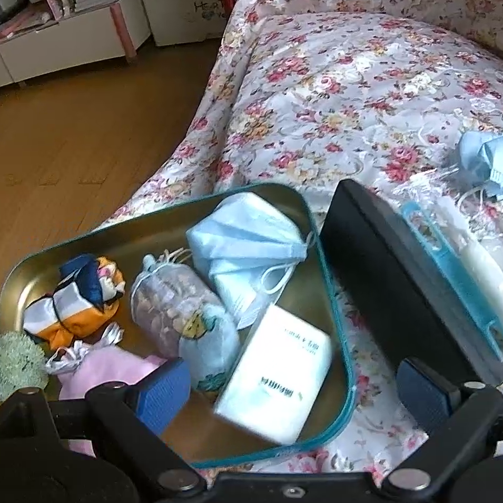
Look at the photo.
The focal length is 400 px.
green pom pixel:
(16, 364)
pixel of the blue face mask:
(239, 240)
